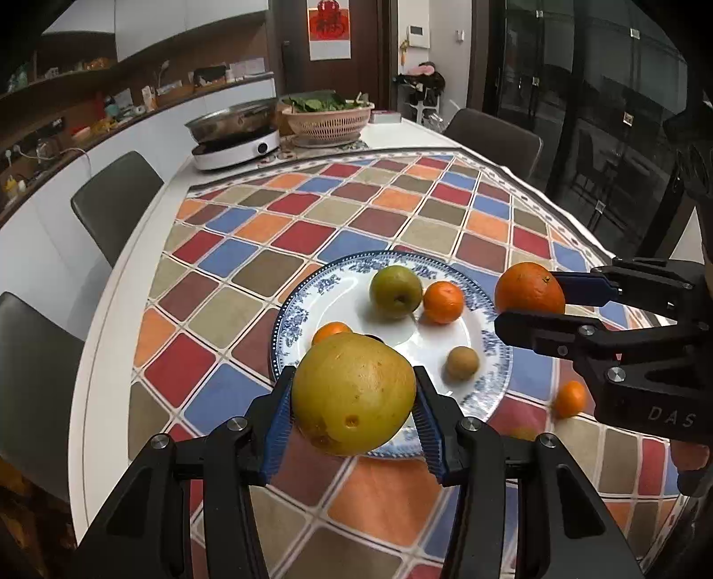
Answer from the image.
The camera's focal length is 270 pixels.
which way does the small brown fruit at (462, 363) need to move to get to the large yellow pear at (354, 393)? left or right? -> left
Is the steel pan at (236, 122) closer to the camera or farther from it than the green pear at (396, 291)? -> farther
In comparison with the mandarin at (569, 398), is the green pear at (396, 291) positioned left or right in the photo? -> left
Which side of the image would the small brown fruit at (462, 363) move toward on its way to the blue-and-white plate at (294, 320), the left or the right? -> left
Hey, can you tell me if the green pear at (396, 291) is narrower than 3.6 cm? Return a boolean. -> false
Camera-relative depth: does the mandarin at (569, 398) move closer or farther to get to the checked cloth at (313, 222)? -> farther
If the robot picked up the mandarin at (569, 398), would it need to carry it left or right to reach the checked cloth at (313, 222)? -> left
